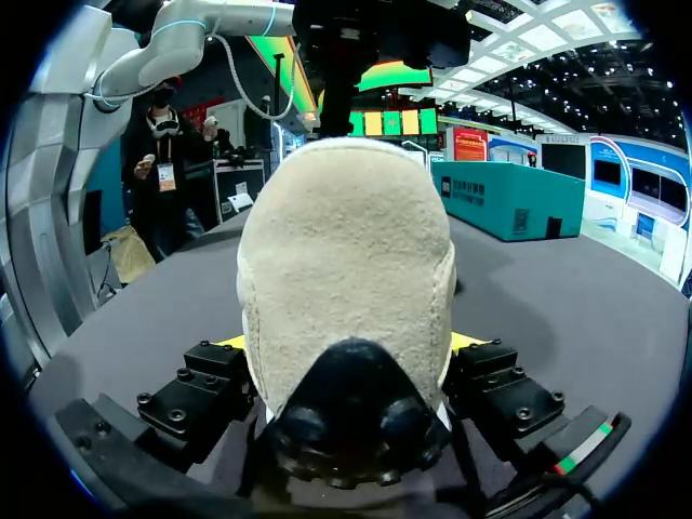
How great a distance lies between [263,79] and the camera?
427.3cm

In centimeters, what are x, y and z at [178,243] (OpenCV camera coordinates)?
(-102.2, -2.9, 108.7)

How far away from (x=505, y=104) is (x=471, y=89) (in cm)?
130.1

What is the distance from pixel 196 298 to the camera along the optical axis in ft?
0.681

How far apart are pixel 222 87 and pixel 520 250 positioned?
604.5cm

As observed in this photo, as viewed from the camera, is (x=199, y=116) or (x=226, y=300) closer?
(x=226, y=300)

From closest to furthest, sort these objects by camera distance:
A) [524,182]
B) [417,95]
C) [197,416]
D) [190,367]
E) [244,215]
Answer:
[197,416]
[190,367]
[524,182]
[244,215]
[417,95]

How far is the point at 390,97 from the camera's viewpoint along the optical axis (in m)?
6.106

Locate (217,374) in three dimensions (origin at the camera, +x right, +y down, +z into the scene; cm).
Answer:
(-4.8, 4.6, 6.4)

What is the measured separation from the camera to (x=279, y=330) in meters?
0.054

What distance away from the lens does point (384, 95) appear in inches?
240.59

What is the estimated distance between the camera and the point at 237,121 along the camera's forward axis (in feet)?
13.948

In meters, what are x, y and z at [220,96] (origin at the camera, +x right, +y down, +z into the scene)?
(-3.160, -3.672, 3.968)

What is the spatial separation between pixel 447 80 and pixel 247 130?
19.326 feet

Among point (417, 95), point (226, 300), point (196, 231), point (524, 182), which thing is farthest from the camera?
point (417, 95)

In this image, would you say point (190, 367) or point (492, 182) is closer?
point (190, 367)

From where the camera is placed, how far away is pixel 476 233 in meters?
0.400

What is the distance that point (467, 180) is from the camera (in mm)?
448

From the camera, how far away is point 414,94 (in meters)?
6.014

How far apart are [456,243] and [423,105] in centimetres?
749.7

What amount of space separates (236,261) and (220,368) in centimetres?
27.6

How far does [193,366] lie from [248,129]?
18.724 ft

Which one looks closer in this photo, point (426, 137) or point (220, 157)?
point (220, 157)
